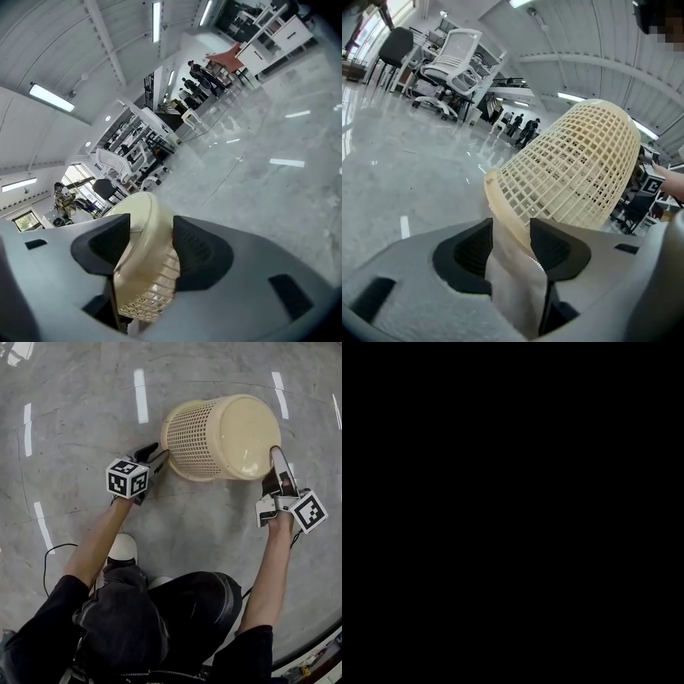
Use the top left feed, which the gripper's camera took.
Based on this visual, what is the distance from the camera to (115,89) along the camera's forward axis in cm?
234.8

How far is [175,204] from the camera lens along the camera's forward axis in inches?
25.66

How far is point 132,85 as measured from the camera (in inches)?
106.62

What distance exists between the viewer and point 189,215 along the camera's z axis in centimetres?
47.8

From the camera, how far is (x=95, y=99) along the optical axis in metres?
2.057

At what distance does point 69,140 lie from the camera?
7.585 feet

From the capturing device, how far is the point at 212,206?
0.423 metres

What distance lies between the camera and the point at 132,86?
8.941 ft
